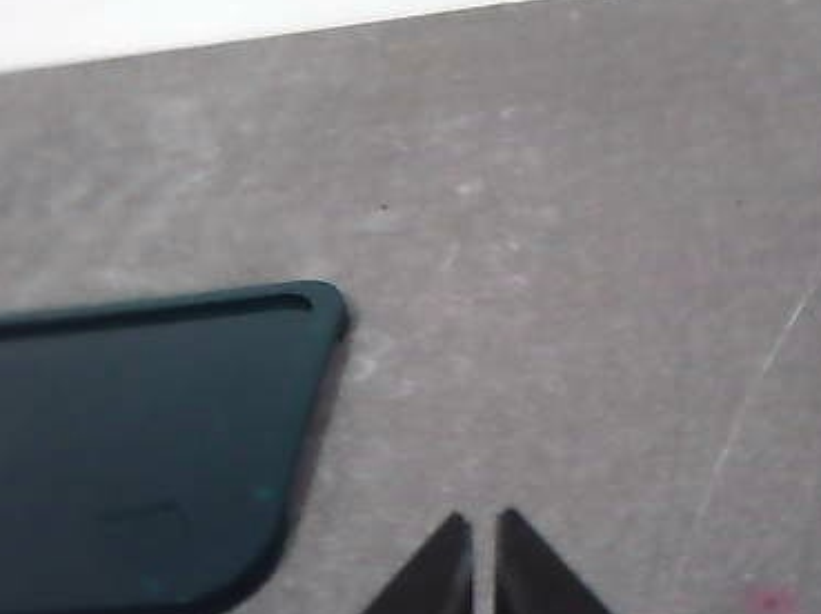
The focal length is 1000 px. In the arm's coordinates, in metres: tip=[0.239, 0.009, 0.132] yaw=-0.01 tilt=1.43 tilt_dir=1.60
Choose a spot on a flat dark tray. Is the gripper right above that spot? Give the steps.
Flat dark tray: pixel (38, 463)
Going straight down, the gripper lands: below the image
Gap right in the image ≈ -0.176 m
Gap up in the image ≈ 0.177 m
Image right, in the arm's axes = (cos(yaw), sin(yaw)) = (cos(-0.01), sin(-0.01)) = (1.000, -0.010)
Image up, in the arm's axes = (-sin(yaw), cos(yaw)) = (0.010, 1.000)
Move = gap right · image right + gap up · image up = -0.176 · (1.000, -0.010) + 0.177 · (0.010, 1.000) = (-0.174, 0.179) m
New position = tip + move = (0.239, 0.009) + (-0.174, 0.179) = (0.065, 0.188) m
Length of the move = √((-0.174)² + 0.179²) = 0.250 m
Lined up (within 0.02 m)? 0.250 ≥ 0.02, so no
